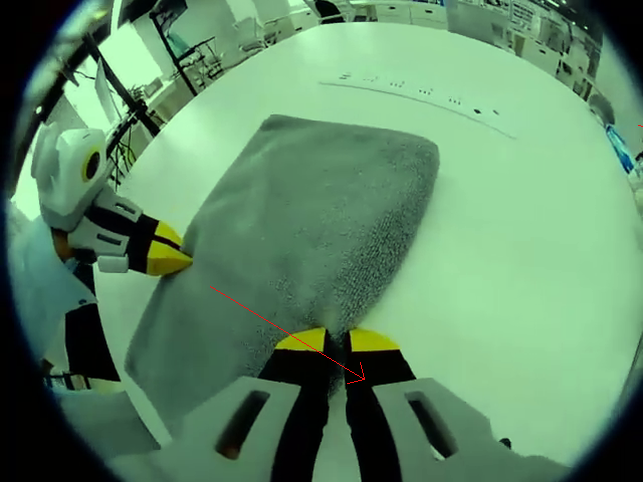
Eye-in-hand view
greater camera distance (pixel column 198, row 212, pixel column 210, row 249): pixel column 198, row 212
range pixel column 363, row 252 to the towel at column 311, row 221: 4 cm
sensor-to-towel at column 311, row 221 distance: 14 cm
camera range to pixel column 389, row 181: 14 cm
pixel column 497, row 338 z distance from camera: 10 cm
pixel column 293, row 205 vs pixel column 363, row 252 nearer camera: pixel column 363, row 252
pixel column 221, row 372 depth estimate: 12 cm
